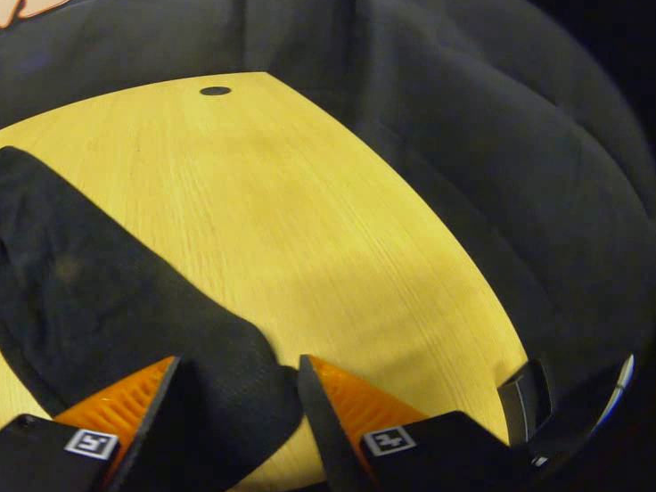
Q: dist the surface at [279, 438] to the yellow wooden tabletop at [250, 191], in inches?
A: 7.8 inches.
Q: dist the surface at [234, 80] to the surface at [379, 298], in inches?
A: 20.4 inches.
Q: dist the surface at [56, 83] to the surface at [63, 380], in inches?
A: 31.0 inches.
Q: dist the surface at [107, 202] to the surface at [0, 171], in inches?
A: 9.6 inches.
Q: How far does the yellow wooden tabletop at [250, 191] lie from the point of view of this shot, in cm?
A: 22.6 centimetres.
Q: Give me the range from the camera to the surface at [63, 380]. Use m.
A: 0.093 metres.
